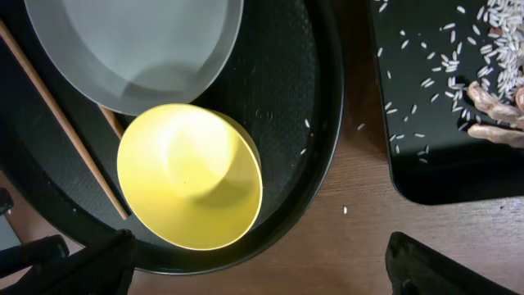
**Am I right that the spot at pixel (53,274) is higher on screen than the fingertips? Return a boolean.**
False

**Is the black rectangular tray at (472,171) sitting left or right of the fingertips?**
Right

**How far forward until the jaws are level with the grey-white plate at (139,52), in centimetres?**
17.0cm

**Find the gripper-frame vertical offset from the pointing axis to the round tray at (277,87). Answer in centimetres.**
2.6cm up

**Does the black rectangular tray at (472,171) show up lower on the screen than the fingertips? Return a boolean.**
False

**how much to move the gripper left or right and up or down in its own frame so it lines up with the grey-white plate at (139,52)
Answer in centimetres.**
10.5cm left / 5.1cm up

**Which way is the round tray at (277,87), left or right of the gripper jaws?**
Right

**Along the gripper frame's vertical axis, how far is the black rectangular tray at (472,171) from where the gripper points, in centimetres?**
2.6cm down

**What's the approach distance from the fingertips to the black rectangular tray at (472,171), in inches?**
3.8in

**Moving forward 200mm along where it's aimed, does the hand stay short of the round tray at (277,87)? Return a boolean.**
False

